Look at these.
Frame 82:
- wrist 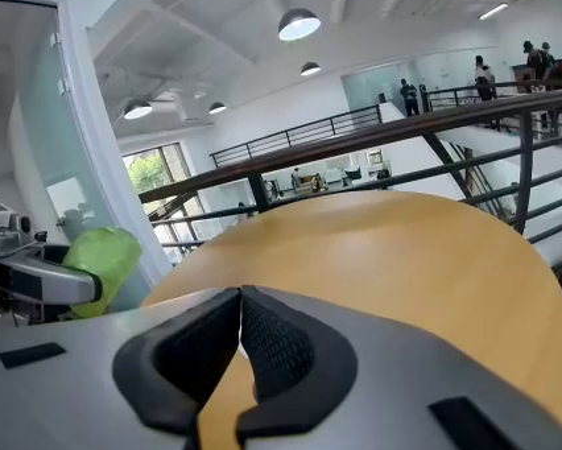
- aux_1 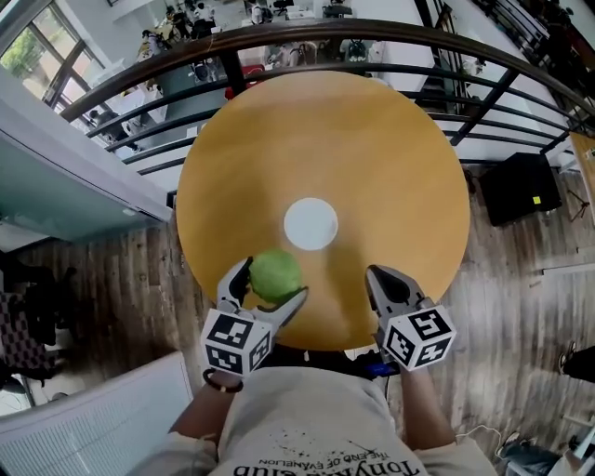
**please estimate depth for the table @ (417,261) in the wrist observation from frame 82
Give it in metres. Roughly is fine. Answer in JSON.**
{"result_m": 0.4}

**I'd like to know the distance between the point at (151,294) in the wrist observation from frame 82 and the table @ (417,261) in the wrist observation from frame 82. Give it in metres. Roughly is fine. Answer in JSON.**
{"result_m": 0.7}

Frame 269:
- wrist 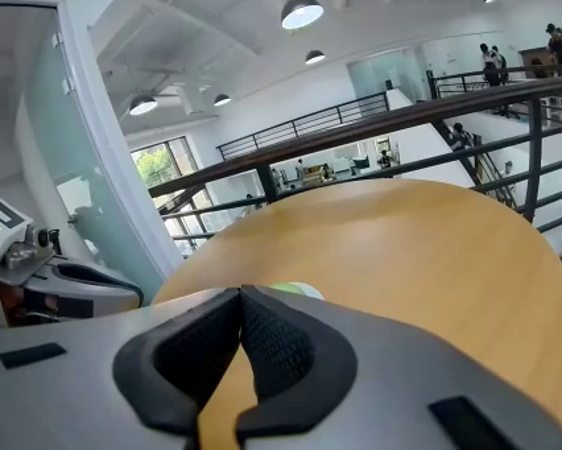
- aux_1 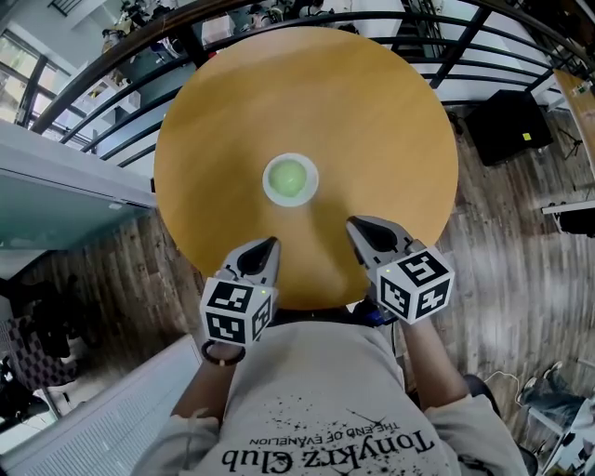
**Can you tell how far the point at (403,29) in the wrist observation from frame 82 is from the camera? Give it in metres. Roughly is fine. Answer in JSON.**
{"result_m": 3.2}

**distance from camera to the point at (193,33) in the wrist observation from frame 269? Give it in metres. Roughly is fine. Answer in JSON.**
{"result_m": 2.4}

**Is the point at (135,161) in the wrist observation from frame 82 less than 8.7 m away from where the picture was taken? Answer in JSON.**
{"result": true}

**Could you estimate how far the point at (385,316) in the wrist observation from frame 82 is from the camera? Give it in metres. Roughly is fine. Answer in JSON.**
{"result_m": 0.3}

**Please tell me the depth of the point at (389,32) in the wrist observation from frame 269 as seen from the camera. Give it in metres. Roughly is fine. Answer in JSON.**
{"result_m": 3.3}

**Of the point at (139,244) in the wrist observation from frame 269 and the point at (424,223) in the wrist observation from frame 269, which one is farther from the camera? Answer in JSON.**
{"result": "point at (139,244) in the wrist observation from frame 269"}

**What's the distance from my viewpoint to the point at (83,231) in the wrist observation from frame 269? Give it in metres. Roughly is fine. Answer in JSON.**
{"result_m": 1.1}

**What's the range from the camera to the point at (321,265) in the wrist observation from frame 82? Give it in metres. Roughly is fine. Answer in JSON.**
{"result_m": 0.5}

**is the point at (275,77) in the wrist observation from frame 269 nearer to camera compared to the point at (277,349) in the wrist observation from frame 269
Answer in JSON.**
{"result": false}

